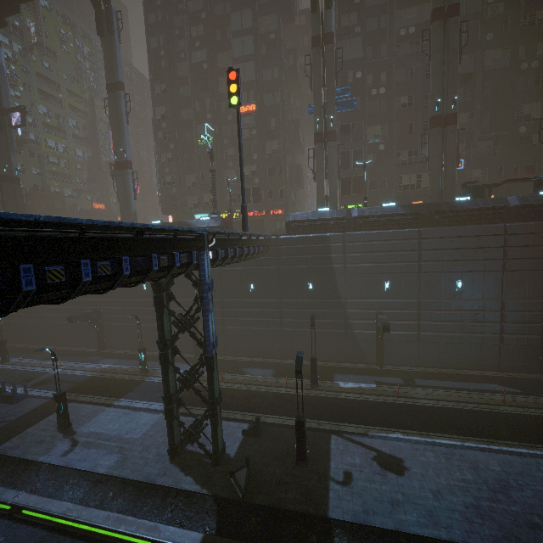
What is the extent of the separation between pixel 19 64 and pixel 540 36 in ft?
245

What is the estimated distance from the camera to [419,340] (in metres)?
23.4

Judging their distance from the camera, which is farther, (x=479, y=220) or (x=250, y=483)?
(x=479, y=220)

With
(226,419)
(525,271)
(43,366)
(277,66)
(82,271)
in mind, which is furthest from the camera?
(277,66)

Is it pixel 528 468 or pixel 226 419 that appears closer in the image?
pixel 528 468

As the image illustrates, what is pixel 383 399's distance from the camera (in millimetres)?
19219

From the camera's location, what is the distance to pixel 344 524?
36.2ft

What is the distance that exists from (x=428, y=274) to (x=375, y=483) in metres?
16.2

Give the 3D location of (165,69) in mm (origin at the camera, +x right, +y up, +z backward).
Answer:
(-14303, 27181, -36469)

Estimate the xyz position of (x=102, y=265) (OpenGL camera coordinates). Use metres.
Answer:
(-4.65, 0.17, -7.46)

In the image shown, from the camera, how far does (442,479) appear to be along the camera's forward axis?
12.7 m

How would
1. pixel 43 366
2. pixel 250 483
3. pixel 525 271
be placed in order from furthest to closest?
pixel 43 366
pixel 525 271
pixel 250 483

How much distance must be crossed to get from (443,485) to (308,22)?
55435mm

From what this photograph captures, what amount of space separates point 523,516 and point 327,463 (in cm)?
785

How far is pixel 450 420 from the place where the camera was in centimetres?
1669

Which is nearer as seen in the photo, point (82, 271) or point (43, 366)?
point (82, 271)

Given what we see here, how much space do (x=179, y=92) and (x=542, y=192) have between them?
139ft

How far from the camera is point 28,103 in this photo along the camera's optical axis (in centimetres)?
4969

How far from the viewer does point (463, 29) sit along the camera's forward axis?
29297mm

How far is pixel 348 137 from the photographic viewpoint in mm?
31875

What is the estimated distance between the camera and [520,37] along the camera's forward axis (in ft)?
92.3

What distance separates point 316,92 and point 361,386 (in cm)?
2757

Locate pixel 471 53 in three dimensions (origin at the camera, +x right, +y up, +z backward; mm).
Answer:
(21538, 23550, -29266)
